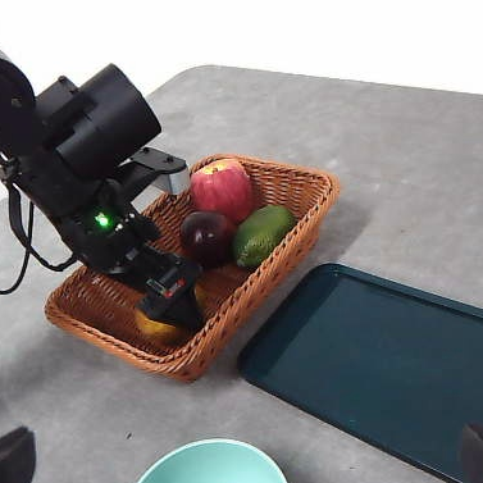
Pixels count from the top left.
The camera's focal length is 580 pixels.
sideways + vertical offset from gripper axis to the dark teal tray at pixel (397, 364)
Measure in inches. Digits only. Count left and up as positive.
[-5.1, -6.1]
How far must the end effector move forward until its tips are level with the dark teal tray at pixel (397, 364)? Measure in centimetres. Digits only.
33.9
